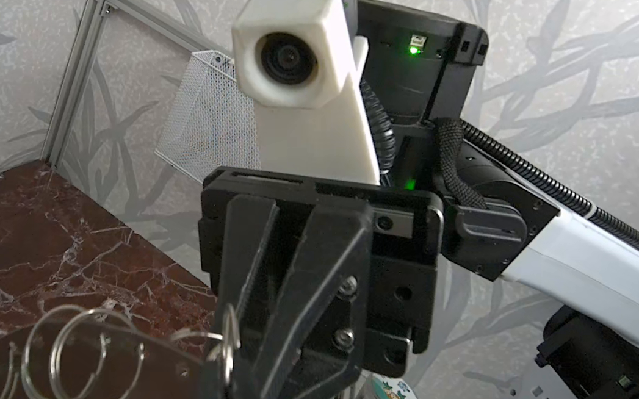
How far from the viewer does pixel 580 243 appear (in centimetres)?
30.6

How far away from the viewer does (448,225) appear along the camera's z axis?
0.256m

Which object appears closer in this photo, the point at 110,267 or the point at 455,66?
the point at 455,66

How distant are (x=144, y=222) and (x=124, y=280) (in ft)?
0.630

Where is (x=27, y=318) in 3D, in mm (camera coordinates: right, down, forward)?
(-399, 155, 509)

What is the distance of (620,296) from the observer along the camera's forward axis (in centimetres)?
34.2

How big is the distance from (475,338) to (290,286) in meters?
0.726

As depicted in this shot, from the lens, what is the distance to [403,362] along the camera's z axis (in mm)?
183

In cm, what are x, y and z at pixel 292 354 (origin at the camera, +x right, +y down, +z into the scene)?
(-0.9, 4.2, 12.8)

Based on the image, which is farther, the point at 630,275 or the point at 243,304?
the point at 630,275

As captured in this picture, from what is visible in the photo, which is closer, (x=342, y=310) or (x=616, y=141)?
(x=342, y=310)

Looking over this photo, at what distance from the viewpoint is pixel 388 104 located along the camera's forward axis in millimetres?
226

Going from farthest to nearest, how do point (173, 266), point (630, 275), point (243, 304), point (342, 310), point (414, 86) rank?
point (173, 266) → point (630, 275) → point (414, 86) → point (342, 310) → point (243, 304)

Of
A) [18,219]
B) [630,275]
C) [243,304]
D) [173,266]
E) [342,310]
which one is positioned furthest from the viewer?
[173,266]

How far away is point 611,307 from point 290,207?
280mm

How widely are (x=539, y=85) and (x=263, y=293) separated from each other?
2.045 ft

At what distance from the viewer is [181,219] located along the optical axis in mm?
814

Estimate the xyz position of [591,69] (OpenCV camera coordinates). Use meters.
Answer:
(0.360, -0.172, 0.646)

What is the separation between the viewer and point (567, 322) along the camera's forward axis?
429 millimetres

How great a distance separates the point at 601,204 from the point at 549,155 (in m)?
0.094

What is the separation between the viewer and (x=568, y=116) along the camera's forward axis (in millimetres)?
668

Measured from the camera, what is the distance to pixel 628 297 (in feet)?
1.129

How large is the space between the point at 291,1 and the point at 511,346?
2.541 ft
